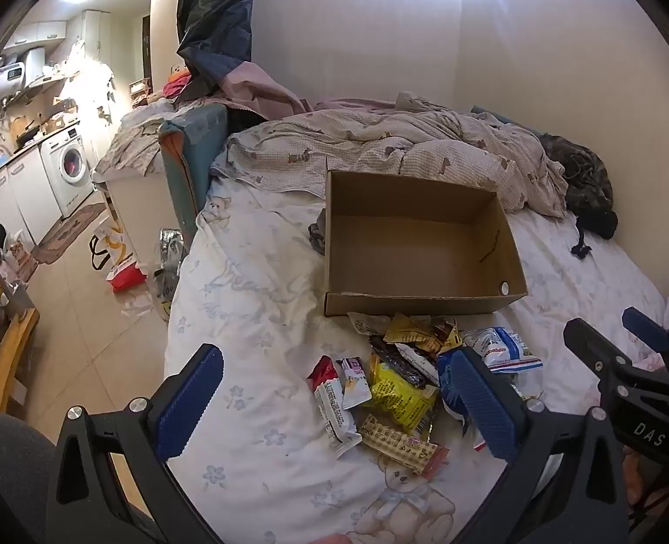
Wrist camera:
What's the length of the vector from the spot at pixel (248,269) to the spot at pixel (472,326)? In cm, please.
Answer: 36.3
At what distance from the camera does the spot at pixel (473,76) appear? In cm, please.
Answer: 127.5
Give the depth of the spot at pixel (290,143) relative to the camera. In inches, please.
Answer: 28.2
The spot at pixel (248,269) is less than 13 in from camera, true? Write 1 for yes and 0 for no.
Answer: 0
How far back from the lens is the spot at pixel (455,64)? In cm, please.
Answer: 135.0
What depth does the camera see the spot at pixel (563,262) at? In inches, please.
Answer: 18.5
